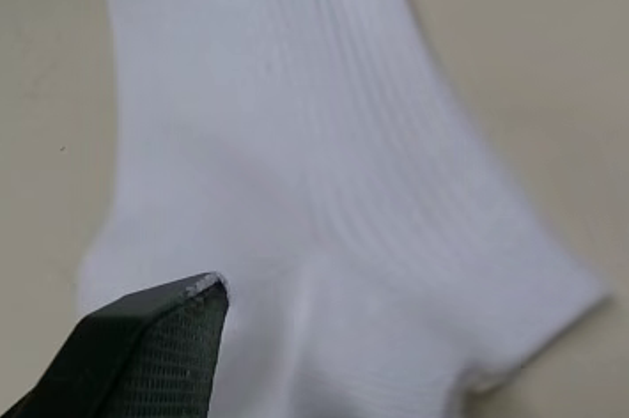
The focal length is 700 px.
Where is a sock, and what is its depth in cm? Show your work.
Location: (303, 160)
Edges: (80, 295), (438, 70)
Apparent size = sqrt((438 - 80)^2 + (295 - 70)^2) = 423 px
Physical size ≈ 9.1 cm
Depth = focal length * physical size / apparent size = 700 * 9.1 / 423 = 15.1 cm
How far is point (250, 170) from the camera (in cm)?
15.0
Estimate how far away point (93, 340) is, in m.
0.07
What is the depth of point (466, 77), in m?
0.16
